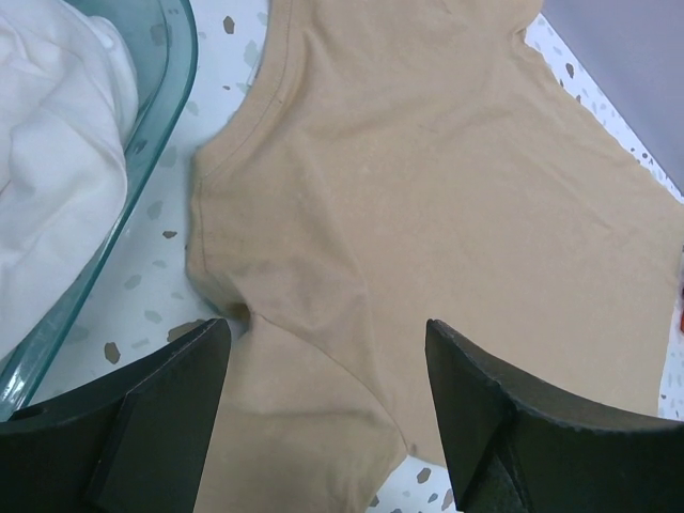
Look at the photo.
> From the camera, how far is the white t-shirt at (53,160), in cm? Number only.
17.4
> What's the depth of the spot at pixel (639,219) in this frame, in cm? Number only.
56.9
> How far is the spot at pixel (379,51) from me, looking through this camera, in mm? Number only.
374
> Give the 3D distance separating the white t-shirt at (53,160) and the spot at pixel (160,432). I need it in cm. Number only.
14.1
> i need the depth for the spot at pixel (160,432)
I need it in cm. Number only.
9.3
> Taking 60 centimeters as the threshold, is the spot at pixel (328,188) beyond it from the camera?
No
